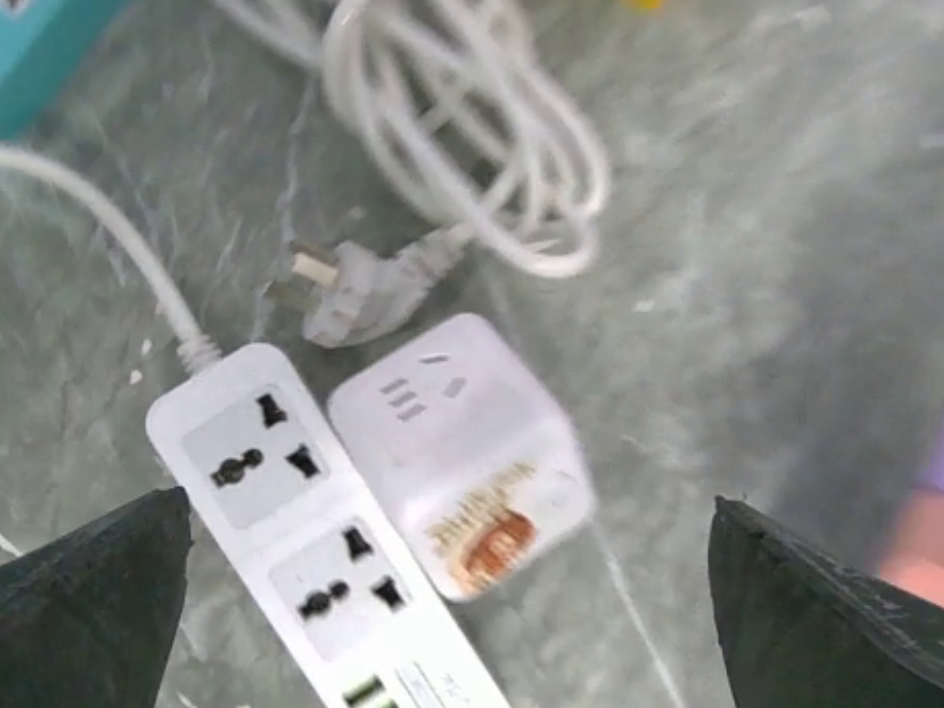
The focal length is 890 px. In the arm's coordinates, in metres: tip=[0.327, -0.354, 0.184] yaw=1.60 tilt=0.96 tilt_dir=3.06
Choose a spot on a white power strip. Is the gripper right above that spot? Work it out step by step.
White power strip: pixel (253, 454)
Spot straight below the gripper: (409, 492)
Gap right in the picture ≈ -0.045 m
Gap up in the picture ≈ 0.010 m
Picture right, in the arm's axes = (cos(yaw), sin(yaw)) = (cos(1.60), sin(1.60)) = (-0.029, 1.000)
Picture up, in the arm's axes = (-sin(yaw), cos(yaw)) = (-1.000, -0.029)
Move = gap right × picture right + gap up × picture up = -0.045 × (-0.029, 1.000) + 0.010 × (-1.000, -0.029) = (-0.009, -0.045) m
New position = tip + move = (0.327, -0.354) + (-0.009, -0.045) = (0.318, -0.399) m
Length of the move = √((-0.009)² + (-0.045)²) = 0.046 m
Lined up (within 0.02 m)? 0.046 ≥ 0.02, so no
